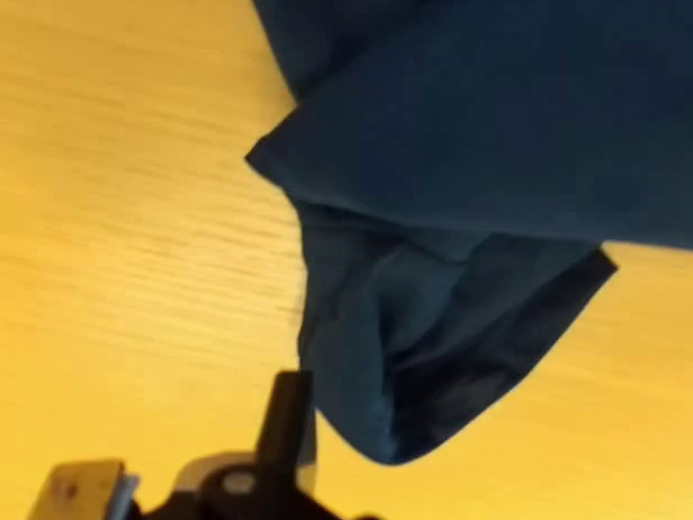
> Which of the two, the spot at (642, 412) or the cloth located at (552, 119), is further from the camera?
spot at (642, 412)
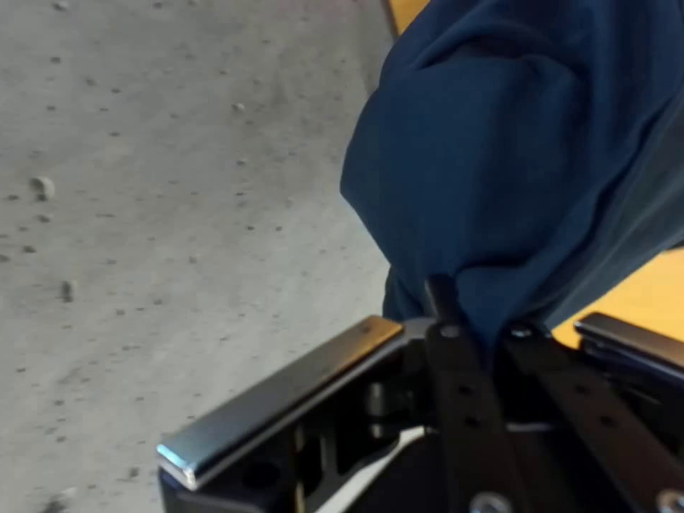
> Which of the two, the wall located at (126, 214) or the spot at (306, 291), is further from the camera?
spot at (306, 291)
